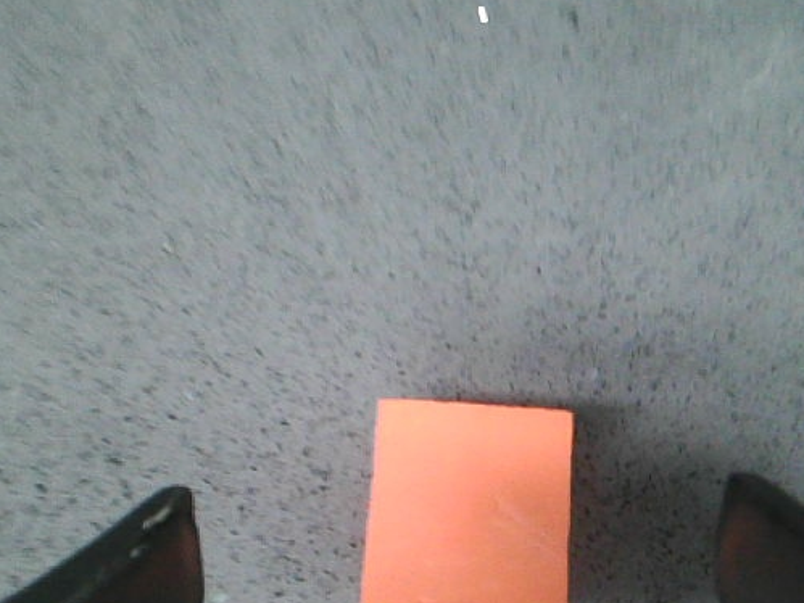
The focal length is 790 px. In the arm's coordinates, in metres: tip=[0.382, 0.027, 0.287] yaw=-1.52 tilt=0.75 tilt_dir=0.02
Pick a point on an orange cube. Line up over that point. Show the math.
Orange cube: pixel (468, 534)
Going straight down, the gripper lands at: (465, 596)
Error right in the image ≈ 0.001 m
Error up in the image ≈ 0.016 m
Image right, in the arm's axes = (cos(yaw), sin(yaw)) = (cos(-1.52), sin(-1.52)) = (0.051, -0.999)
Image up, in the arm's axes = (-sin(yaw), cos(yaw)) = (0.999, 0.051)
Move = error right × image right + error up × image up = 0.001 × (0.051, -0.999) + 0.016 × (0.999, 0.051) = (0.016, 0.000) m
Goal = tip + move = (0.382, 0.027) + (0.016, 0.000) = (0.398, 0.027) m
Length of the move = √(0.016² + 0.000²) = 0.016 m
Lined up to begin with (within 0.02 m)? 0.016 < 0.02, so yes
